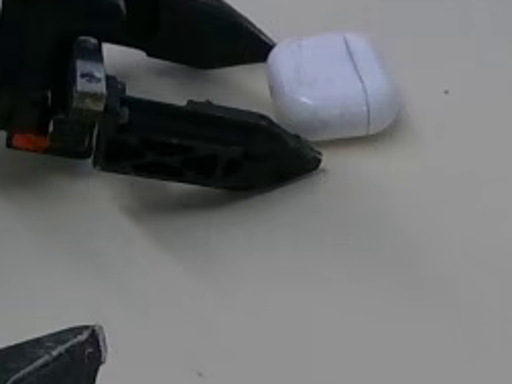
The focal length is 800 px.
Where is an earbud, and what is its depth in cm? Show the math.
Position in the image: (334, 86)
Opposite edges: (273, 96), (389, 77)
Size in pixels = √((389 - 273)² + (96 - 77)²) = 118 px
Actual size ≈ 4.3 cm
Distance = focal length · actual size / size in pixels = 800 · 4.3 / 118 = 29.2 cm
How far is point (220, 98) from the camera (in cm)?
30.8
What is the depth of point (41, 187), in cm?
27.9
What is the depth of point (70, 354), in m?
0.092
